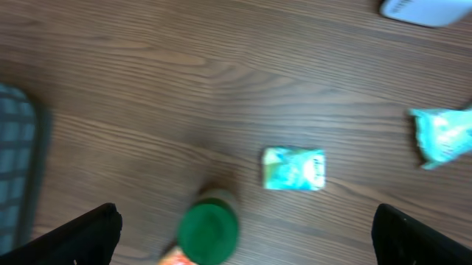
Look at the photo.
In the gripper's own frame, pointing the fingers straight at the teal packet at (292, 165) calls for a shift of 6.9cm to the right and 9.4cm down.
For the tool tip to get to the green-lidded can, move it 2.7cm to the left, 12.1cm down and 10.3cm forward.
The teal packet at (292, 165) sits 21.2cm from the gripper's fingertips.
